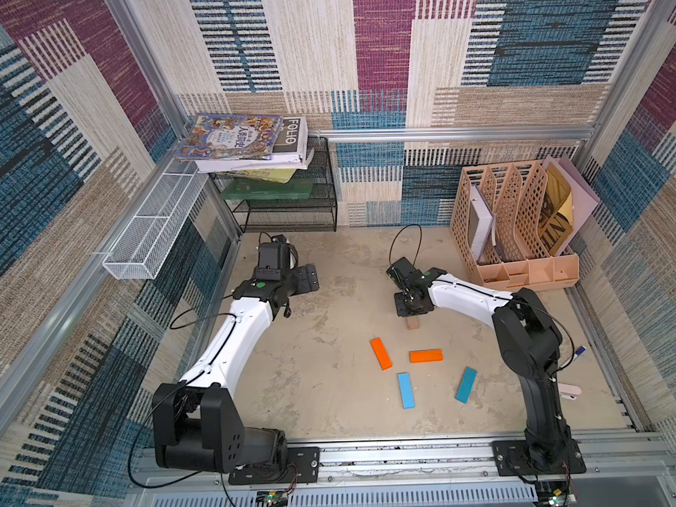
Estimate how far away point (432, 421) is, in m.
0.813
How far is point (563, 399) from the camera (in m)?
0.834
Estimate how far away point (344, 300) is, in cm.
104.1
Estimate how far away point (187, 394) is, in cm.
43.8
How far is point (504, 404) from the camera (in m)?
0.841
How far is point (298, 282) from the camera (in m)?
0.775
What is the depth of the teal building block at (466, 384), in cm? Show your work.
Edges: (460, 401), (471, 368)
Actual size ≈ 9.3 cm
Size in the image = √((471 - 460)² + (401 - 368)²) = 35 px
Focal length ≈ 330 px
Depth = focal length × actual size / size in the image = 330 × 9.3 / 35 = 87.7 cm
